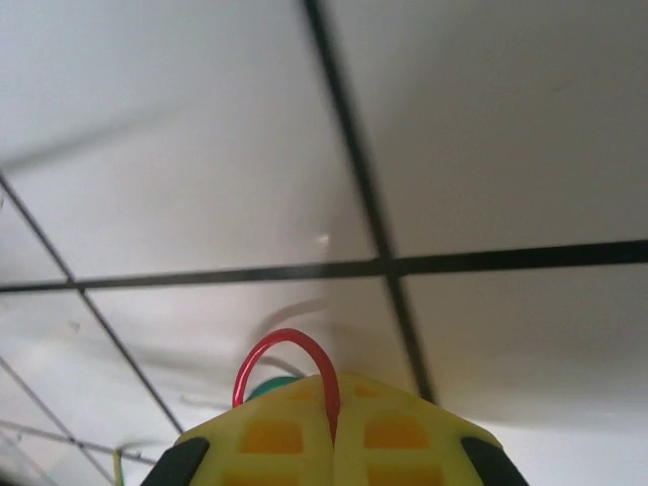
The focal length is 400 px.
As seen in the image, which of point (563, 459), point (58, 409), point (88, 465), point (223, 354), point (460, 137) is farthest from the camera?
point (88, 465)

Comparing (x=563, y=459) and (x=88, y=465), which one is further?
(x=88, y=465)

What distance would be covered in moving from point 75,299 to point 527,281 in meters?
0.127

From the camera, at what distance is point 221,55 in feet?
0.207

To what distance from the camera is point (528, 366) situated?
0.074m

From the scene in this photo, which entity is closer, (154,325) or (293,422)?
(293,422)

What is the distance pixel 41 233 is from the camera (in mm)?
112

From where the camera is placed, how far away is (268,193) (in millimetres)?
75

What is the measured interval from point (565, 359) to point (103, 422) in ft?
0.617

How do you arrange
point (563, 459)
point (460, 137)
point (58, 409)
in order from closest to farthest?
1. point (460, 137)
2. point (563, 459)
3. point (58, 409)

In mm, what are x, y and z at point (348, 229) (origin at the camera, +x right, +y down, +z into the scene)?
(5, -3, 72)

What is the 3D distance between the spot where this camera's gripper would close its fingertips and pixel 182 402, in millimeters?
69

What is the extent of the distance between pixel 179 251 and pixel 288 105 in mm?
47

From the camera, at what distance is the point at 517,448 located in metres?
0.087

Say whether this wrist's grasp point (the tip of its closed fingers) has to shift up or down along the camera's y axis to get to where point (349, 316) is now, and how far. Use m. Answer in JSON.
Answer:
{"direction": "up", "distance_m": 0.020}

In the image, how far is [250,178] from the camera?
0.074 meters

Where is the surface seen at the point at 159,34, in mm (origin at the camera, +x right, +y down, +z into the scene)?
(-27, -35, 65)

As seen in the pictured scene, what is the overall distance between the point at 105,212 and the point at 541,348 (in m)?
0.098

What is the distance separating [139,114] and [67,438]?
0.215m

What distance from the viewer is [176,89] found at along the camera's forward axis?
0.070 meters

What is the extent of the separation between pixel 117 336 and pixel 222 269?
6.1cm

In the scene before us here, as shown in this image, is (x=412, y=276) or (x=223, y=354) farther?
(x=223, y=354)

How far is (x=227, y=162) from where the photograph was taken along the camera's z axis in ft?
0.243

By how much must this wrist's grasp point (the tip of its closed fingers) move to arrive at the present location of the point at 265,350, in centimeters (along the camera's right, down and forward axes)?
(-1.7, -0.8, 0.7)

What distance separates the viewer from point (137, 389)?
0.145m

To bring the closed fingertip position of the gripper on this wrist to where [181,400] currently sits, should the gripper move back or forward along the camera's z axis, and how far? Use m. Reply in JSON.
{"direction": "forward", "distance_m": 0.043}

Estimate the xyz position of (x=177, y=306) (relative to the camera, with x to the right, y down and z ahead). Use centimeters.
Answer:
(-3.9, 1.6, 10.6)
